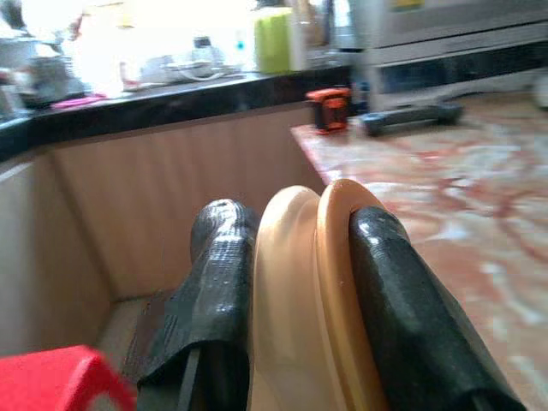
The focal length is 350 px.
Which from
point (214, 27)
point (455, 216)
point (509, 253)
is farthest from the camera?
point (214, 27)

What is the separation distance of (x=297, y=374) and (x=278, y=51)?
115.8cm

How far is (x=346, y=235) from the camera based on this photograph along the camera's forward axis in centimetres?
8.7

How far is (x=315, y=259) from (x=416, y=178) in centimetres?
47.3

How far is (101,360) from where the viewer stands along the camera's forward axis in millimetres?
726

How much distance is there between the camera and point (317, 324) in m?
0.071

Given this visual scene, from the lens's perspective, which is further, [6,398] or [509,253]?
[6,398]

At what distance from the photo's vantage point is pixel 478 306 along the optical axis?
0.279 m

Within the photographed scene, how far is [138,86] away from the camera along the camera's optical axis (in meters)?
1.378

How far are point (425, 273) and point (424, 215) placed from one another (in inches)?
14.88

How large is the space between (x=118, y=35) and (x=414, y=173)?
1287 millimetres

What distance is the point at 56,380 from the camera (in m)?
0.659

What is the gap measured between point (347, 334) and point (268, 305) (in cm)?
1.8

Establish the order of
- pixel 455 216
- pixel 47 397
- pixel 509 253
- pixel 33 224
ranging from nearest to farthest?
pixel 509 253 → pixel 455 216 → pixel 47 397 → pixel 33 224

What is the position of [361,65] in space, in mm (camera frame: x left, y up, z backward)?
(-264, 437, -1087)

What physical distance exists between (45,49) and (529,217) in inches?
60.28

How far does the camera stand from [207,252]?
2.98 inches

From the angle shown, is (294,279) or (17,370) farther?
(17,370)

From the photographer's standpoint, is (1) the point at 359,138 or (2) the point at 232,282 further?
(1) the point at 359,138

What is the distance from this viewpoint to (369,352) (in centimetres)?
6.7

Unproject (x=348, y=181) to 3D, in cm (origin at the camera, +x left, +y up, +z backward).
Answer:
(-2.2, 0.7, -10.9)

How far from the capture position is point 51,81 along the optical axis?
1293 millimetres

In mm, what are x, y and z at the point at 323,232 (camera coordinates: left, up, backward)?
(-11, -7, -81)
